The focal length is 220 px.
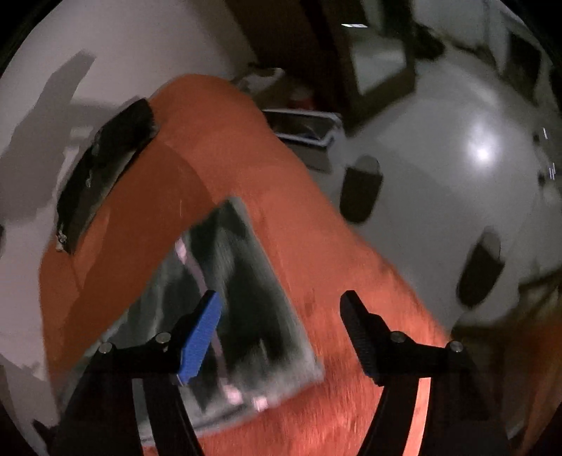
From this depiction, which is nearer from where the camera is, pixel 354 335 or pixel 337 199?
pixel 354 335

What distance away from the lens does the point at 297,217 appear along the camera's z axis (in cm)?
22.2

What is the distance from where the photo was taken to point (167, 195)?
298 millimetres

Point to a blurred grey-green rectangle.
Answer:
(225, 302)

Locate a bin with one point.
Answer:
[306, 130]

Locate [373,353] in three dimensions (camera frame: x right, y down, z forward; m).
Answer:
(0.035, 0.044, 0.067)

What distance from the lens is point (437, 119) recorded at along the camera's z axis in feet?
2.139

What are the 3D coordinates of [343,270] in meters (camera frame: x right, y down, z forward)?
(0.058, 0.031, 0.188)

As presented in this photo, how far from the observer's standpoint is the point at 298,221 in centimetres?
21.8

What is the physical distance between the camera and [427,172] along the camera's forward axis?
605 millimetres

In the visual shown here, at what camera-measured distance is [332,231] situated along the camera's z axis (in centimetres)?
22.0

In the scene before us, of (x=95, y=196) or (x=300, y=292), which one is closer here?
(x=300, y=292)

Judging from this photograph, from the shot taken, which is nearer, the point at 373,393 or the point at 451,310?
the point at 373,393

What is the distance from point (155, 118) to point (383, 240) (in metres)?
0.752

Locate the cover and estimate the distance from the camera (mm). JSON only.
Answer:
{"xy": [197, 168], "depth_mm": 290}

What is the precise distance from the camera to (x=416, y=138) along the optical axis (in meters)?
0.663

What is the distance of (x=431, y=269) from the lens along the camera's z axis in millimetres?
508

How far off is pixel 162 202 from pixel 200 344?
0.276 meters

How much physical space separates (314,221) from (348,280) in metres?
0.074

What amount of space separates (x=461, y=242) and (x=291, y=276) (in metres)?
0.627
